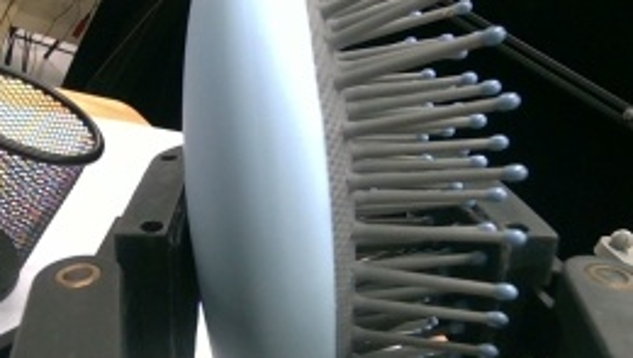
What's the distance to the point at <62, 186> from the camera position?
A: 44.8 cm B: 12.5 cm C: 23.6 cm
C
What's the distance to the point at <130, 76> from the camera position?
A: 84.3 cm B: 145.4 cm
B
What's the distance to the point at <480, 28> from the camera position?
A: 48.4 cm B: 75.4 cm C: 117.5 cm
C
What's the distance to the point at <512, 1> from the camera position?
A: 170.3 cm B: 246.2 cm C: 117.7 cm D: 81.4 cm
C
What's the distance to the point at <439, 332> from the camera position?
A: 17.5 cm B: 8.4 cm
B
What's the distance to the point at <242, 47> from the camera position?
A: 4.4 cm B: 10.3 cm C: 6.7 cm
C
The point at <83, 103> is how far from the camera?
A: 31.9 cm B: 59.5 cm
B
